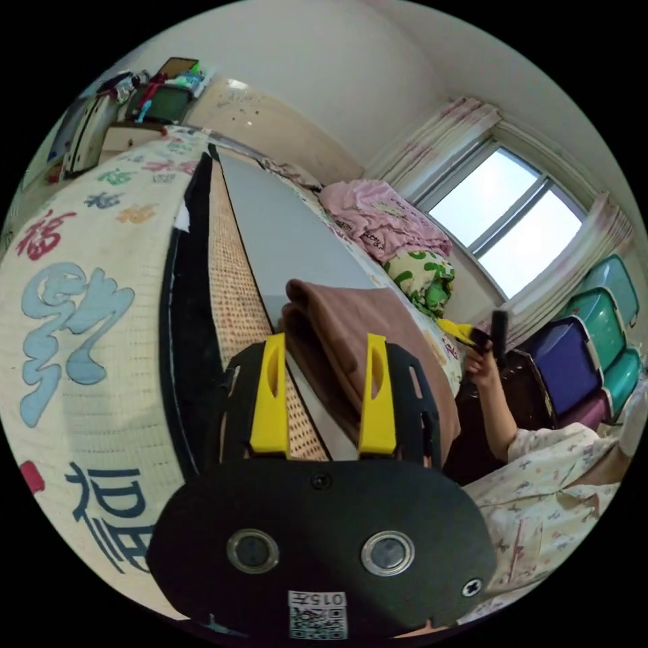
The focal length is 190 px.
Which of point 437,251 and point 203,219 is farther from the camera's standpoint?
point 437,251

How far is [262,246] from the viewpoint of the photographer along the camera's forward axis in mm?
412

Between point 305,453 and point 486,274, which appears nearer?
point 305,453

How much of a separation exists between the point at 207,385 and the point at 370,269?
957mm

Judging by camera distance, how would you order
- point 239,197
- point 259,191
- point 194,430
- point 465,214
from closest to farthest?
point 194,430
point 239,197
point 259,191
point 465,214

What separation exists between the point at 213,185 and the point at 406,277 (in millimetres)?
1212

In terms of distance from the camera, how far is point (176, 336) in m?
0.174

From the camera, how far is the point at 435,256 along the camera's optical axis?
1.345 m

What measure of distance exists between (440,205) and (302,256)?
104.71 inches

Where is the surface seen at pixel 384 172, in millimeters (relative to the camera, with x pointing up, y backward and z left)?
(2124, -2081, -829)

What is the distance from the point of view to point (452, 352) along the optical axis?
1.170m

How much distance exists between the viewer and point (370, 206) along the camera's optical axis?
1.390 m

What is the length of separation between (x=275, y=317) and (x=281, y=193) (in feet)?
3.286

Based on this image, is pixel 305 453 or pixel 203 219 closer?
pixel 305 453

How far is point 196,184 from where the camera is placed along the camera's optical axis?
0.390 m

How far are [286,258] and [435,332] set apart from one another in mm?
1176

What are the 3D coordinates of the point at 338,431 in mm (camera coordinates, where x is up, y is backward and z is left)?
(-136, -218, -18)

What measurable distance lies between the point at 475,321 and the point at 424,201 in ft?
5.844

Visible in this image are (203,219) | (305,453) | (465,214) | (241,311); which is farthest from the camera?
(465,214)

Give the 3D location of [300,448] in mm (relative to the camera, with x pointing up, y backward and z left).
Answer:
(-133, -176, 26)

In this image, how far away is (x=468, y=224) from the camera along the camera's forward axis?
1.773 m

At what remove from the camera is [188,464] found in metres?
0.106

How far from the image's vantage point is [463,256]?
1.672 metres
